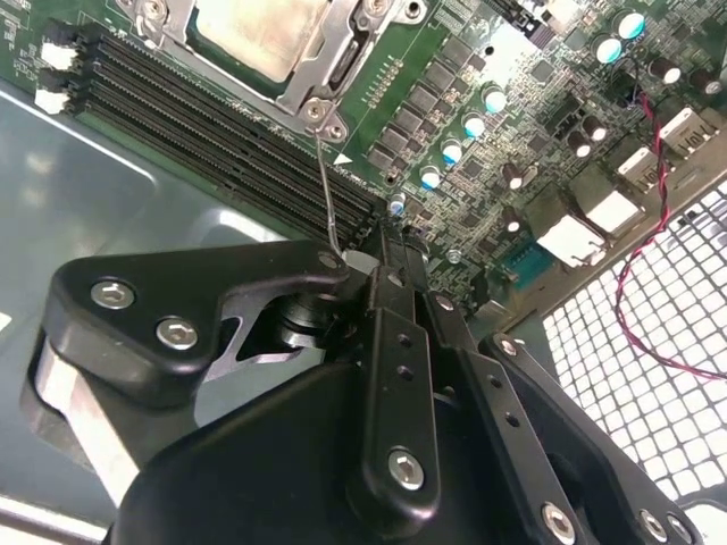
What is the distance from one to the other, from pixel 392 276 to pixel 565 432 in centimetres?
5.5

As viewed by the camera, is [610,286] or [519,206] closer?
[610,286]

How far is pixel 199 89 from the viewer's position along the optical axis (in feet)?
0.617

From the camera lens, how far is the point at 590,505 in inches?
3.32

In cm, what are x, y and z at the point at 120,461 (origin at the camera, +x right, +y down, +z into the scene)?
(-3.3, 2.6, 6.2)

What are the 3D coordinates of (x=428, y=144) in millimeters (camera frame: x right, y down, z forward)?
(29, -54, 193)

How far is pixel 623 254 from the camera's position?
0.175 meters

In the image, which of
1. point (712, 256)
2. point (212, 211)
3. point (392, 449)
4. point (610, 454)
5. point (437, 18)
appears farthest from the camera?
point (212, 211)

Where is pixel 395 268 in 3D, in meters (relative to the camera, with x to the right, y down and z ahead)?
(0.010, -0.001, 0.130)

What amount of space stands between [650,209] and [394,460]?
0.532 feet

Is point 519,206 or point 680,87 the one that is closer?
point 680,87

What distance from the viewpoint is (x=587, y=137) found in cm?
17.5

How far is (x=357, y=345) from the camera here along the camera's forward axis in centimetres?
9.7

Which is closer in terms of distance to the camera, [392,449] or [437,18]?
[392,449]

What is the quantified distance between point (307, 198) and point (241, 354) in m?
0.126

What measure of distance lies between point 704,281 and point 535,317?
0.234 ft

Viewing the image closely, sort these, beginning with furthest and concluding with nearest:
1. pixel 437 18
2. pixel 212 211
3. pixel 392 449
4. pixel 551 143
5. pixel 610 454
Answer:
pixel 212 211 > pixel 551 143 > pixel 437 18 > pixel 610 454 > pixel 392 449

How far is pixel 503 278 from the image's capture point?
230 mm

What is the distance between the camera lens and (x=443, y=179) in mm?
203

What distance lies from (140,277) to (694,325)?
0.503 ft

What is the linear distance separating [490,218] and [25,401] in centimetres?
18.6

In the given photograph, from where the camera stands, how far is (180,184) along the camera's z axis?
0.215 m

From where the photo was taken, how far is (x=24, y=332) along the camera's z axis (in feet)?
0.916
